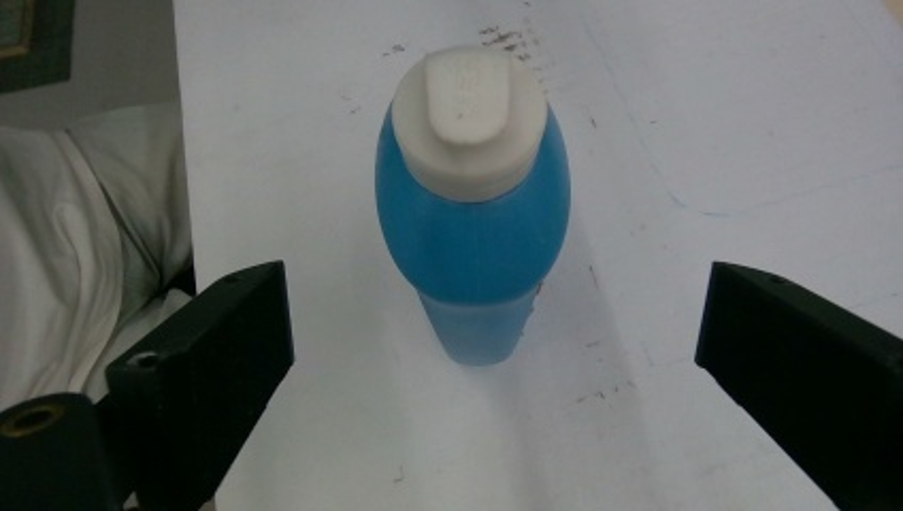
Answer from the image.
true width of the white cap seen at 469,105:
3.0 cm
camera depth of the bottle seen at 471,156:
8.7 cm
